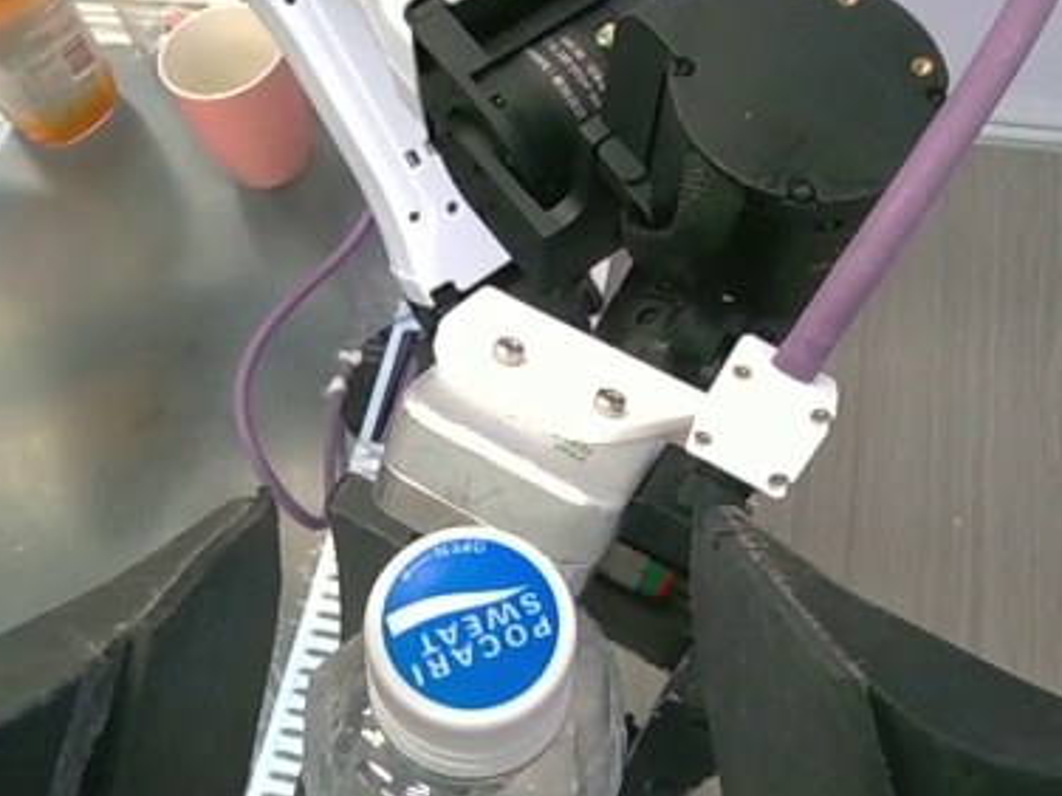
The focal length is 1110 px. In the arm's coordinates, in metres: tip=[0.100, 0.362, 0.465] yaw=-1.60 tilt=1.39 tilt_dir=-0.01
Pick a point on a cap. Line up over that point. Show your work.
Cap: at (470, 616)
Spot straight below the gripper: (483, 537)
Error right in the picture ≈ -0.002 m
Error up in the picture ≈ -0.011 m
Picture right, in the arm's axes = (cos(yaw), sin(yaw)) = (cos(-1.60), sin(-1.60)) = (-0.029, -1.000)
Picture up, in the arm's axes = (-sin(yaw), cos(yaw)) = (1.000, -0.029)
Move = error right × picture right + error up × picture up = -0.002 × (-0.029, -1.000) + (-0.011) × (1.000, -0.029) = (-0.011, 0.002) m
New position = tip + move = (0.100, 0.362) + (-0.011, 0.002) = (0.089, 0.364) m
Length of the move = √((-0.011)² + 0.002²) = 0.011 m
Already lined up (within 0.02 m)? 0.011 < 0.02, so yes
